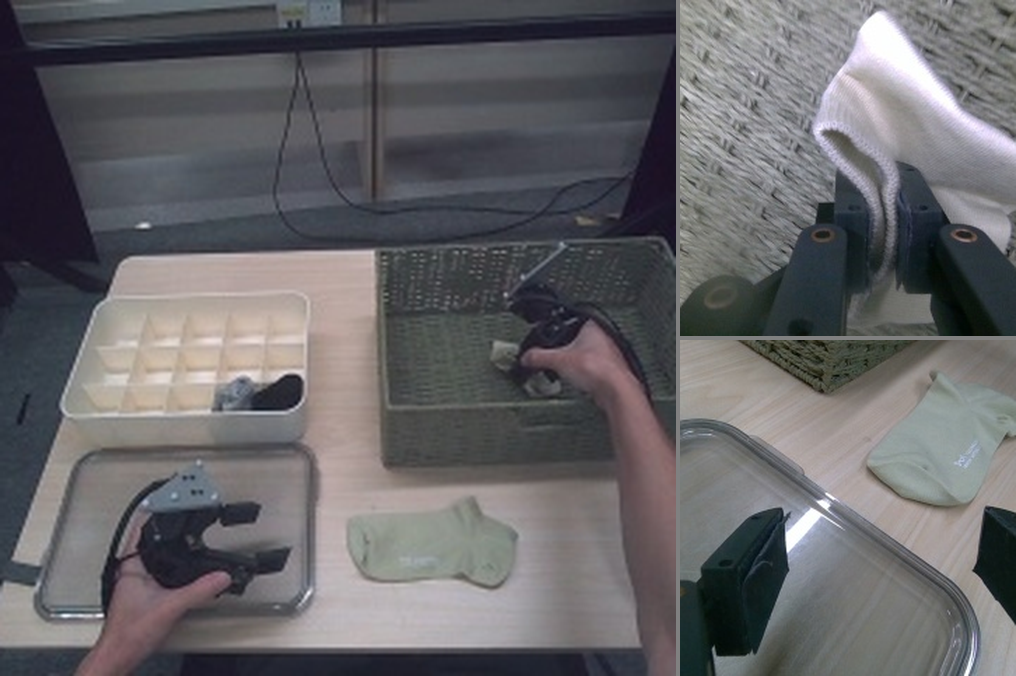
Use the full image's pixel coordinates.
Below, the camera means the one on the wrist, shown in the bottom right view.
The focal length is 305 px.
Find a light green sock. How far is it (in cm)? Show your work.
Pixel: (949, 445)
Opposite edges: (909, 413), (987, 469)
Apparent span = sqrt((987 - 909)**2 + (469 - 413)**2) = 96 px
Actual span ~ 7.5 cm
Depth = focal length * actual span / apparent span = 305 * 7.5 / 96 = 23.8 cm
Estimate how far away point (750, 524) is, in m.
0.087
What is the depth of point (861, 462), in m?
0.204
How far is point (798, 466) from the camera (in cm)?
18.7
